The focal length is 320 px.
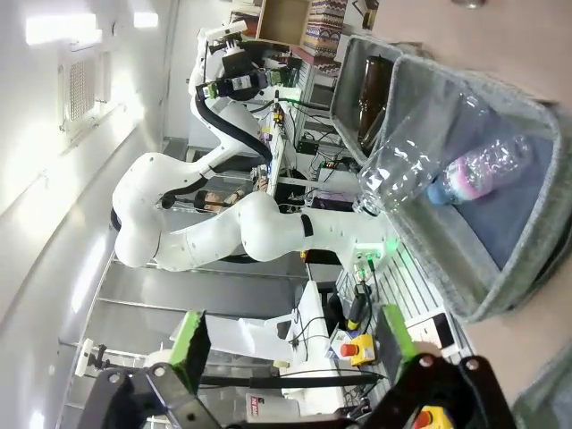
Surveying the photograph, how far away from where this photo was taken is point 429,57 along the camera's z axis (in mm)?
467

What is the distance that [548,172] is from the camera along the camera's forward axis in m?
0.173

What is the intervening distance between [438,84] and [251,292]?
11.489 feet

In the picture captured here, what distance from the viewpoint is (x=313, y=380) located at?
578 millimetres

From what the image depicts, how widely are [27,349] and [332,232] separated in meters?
2.378

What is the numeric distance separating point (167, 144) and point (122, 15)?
2771 mm

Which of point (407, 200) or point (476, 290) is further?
point (407, 200)

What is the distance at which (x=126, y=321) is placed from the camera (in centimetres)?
291.2

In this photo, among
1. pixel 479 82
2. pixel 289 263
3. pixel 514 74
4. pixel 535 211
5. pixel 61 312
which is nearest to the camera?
pixel 535 211

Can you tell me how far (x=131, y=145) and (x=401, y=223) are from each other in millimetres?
4096

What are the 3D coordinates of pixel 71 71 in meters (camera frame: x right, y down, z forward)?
(-1.714, -1.191, 1.945)

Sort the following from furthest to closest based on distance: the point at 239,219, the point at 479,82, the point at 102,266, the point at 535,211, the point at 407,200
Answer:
the point at 102,266 > the point at 239,219 > the point at 407,200 > the point at 479,82 > the point at 535,211

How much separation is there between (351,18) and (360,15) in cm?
7.0

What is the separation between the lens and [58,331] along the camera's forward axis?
2158 mm

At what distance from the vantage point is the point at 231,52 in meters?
0.544

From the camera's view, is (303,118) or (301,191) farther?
(301,191)

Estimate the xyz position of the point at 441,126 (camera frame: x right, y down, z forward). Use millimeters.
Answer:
(230, -140, 424)

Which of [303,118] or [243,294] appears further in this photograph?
[243,294]

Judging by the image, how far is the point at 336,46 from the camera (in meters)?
1.702

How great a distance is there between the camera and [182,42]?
14.936ft

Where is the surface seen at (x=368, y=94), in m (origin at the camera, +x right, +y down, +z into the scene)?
(0.171, -0.262, 0.614)

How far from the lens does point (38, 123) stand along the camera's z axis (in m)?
1.694

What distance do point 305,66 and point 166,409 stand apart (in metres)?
2.171
